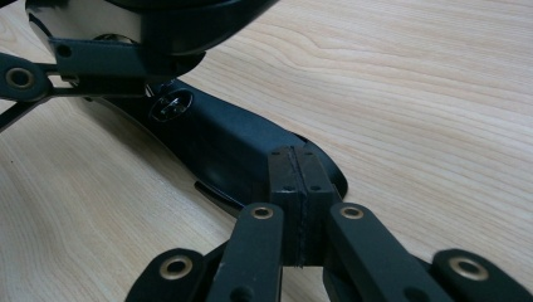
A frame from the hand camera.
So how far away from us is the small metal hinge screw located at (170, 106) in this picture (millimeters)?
160 mm, roughly.
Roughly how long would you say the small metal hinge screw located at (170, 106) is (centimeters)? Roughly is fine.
3 cm.
